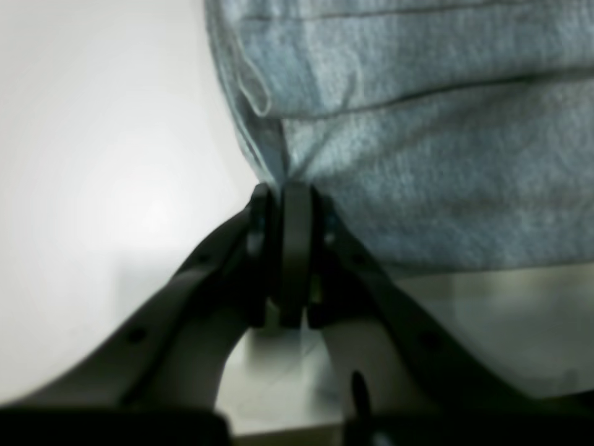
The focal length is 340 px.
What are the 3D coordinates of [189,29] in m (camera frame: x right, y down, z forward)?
(-0.037, -0.066, 0.114)

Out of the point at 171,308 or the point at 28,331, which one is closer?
the point at 171,308

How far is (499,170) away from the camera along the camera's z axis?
12.1 centimetres

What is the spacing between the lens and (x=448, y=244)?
0.127 m

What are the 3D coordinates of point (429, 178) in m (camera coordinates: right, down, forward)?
(0.047, -0.016, 0.119)

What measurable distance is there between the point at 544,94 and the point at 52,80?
0.558ft

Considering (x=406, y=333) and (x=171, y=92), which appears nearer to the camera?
(x=406, y=333)

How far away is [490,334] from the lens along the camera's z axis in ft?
0.481

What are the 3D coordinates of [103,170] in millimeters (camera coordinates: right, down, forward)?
(-72, -20, 125)

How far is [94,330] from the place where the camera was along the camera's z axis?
0.472 ft

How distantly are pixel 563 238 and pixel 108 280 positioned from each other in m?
0.181

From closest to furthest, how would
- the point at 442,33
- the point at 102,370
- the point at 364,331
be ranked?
the point at 102,370 → the point at 364,331 → the point at 442,33

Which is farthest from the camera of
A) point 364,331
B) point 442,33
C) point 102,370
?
point 442,33

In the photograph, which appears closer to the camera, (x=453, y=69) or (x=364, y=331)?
(x=364, y=331)

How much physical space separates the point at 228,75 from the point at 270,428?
154 millimetres

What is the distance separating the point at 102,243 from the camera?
0.133 m

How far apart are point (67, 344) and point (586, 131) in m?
0.222

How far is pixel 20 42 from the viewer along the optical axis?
11.0 centimetres

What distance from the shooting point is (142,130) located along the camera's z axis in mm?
121

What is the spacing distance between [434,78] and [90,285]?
0.153 meters

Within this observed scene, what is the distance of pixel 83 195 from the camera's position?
127mm

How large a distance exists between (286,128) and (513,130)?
8.0cm

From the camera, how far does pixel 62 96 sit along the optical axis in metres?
0.116
